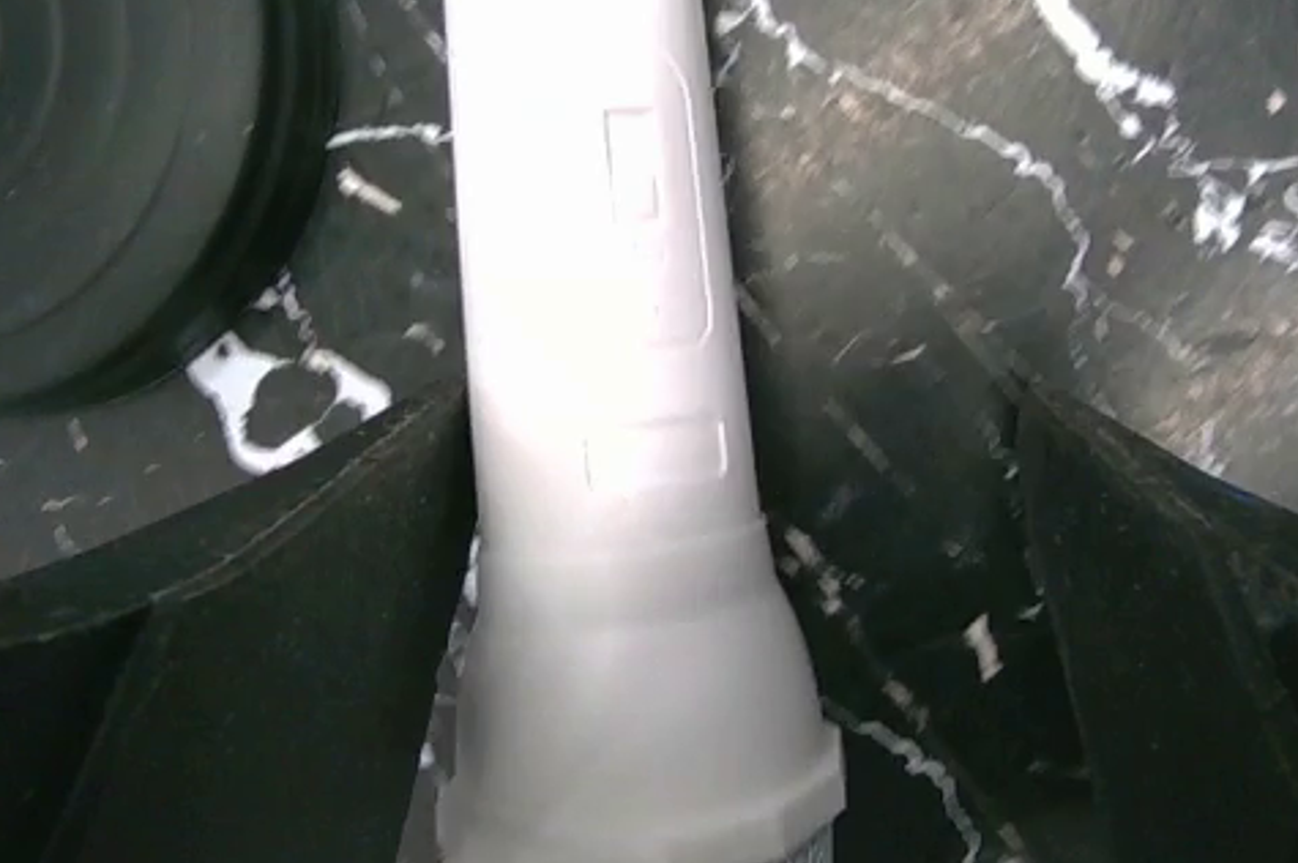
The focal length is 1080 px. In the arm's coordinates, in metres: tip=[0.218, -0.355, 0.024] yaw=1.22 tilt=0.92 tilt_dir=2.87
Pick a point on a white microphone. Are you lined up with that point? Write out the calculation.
White microphone: pixel (649, 749)
Going straight down, the gripper lands at: (750, 412)
Error right in the image ~ -0.008 m
Error up in the image ~ -0.035 m
Image right, in the arm's axes = (cos(yaw), sin(yaw)) = (cos(1.22), sin(1.22)) = (0.344, 0.939)
Image up, in the arm's axes = (-sin(yaw), cos(yaw)) = (-0.939, 0.344)
Move = error right * image right + error up * image up = -0.008 * (0.344, 0.939) + (-0.035) * (-0.939, 0.344) = (0.030, -0.020) m
Target = tip + move = (0.218, -0.355) + (0.030, -0.020) = (0.248, -0.375) m
Distance to move = sqrt(0.030**2 + (-0.020)**2) = 0.036 m
Lined up (within 0.02 m)? 0.036 >= 0.02, so no
